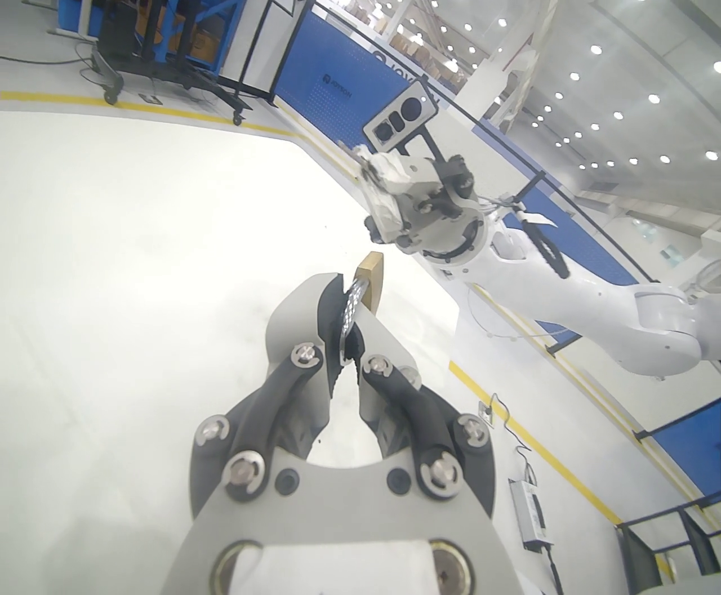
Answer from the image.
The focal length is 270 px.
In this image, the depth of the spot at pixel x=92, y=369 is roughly 17 centimetres.
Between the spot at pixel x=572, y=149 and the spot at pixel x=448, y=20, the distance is 343 centimetres.
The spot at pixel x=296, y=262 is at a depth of 38 centimetres.
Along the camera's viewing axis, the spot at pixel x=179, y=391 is 19 centimetres out.
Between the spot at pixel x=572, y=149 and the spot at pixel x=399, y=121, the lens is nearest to the spot at pixel x=399, y=121.
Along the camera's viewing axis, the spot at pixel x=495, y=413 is 161 centimetres out.
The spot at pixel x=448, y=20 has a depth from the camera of 429 centimetres.
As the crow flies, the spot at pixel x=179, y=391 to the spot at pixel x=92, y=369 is 6 centimetres.
